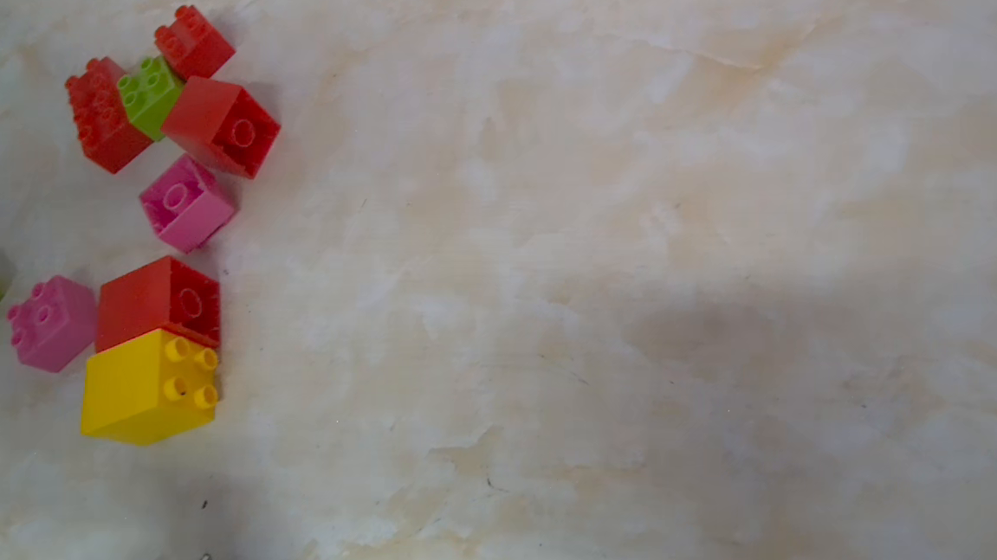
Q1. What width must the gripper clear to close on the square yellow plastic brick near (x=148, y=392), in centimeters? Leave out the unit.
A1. 5

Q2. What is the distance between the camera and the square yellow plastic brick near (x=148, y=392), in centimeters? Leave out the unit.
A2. 23

